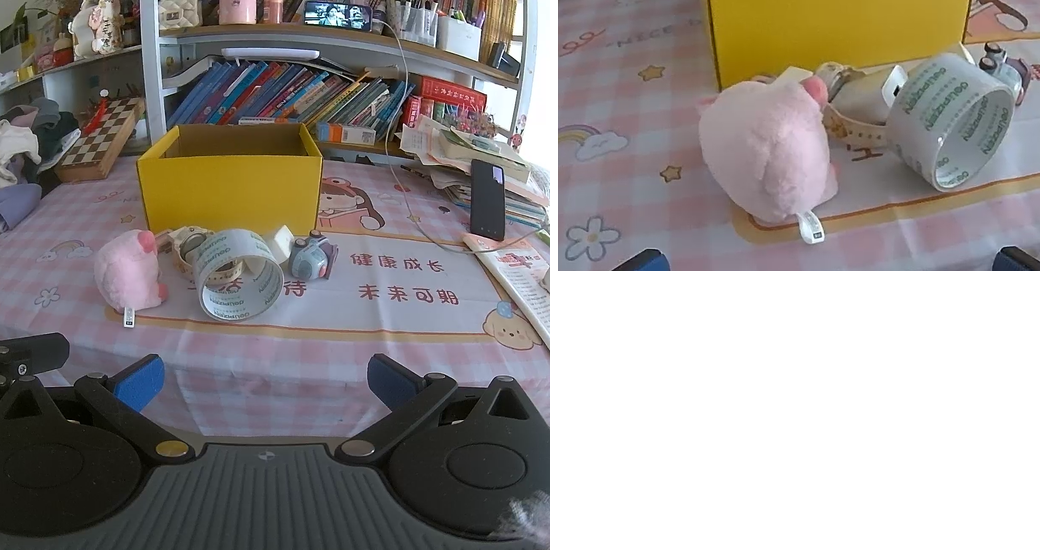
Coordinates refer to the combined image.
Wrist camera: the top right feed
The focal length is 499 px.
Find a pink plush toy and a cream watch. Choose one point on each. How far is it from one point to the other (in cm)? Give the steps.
Pink plush toy: pixel (768, 150), depth ≈ 27.1 cm
Cream watch: pixel (857, 130), depth ≈ 35.1 cm
Gap in the image plane ≈ 5.3 cm
Depth gap = 35.1 − 27.1 = 8.0 cm
Straight-line distance = √(gap in the image plane² + depth gap²) = √(5.3² + 8.0²) = 9.6 cm
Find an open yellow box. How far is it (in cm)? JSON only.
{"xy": [838, 0], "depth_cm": 39.9}
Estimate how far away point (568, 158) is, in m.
0.354
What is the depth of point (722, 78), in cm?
41.2
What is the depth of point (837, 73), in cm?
37.3
